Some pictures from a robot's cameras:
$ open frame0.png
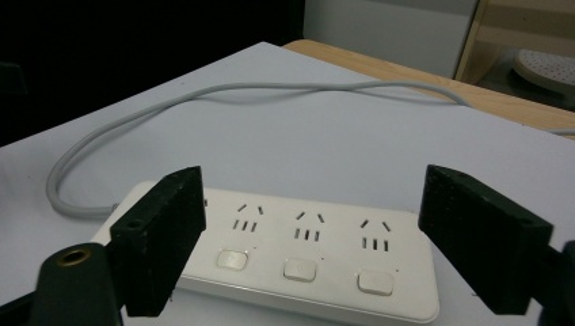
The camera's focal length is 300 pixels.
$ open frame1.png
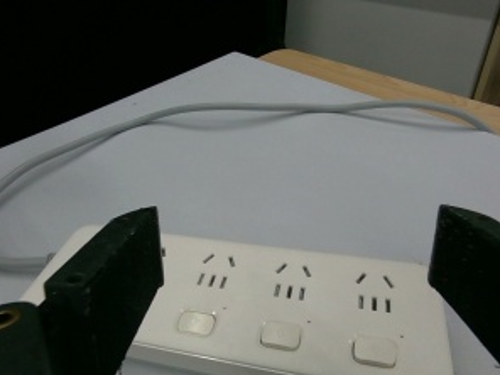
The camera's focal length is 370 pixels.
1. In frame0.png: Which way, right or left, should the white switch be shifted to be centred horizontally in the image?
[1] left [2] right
[1]
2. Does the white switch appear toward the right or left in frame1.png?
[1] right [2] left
[1]
